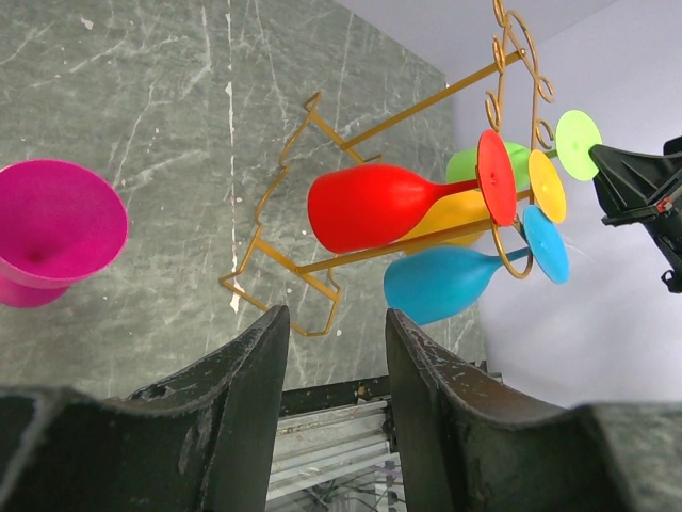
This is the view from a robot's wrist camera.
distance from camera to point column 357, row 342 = 0.656 meters
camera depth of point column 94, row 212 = 0.315 meters
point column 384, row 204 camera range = 0.357 meters
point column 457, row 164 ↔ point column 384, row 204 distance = 0.176 meters
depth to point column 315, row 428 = 0.569 meters
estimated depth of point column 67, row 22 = 0.457 meters
